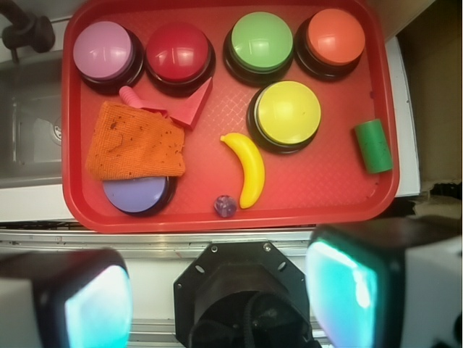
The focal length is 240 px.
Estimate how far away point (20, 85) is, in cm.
29.5
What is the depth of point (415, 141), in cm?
30.6
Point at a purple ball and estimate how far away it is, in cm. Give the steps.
Position in the image: (225, 204)
Endpoints: (213, 206), (236, 206)
Size in the image = 236 − 213 = 23 px
True size ≈ 2.6 cm
Distance from the camera = focal length × true size / size in the image = 240 × 2.6 / 23 = 27.1 cm
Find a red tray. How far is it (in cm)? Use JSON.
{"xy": [376, 196], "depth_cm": 28.9}
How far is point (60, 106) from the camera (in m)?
0.29
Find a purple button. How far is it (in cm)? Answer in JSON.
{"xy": [135, 194], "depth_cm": 25.9}
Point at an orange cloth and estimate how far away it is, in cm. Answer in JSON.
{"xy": [138, 143], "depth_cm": 23.4}
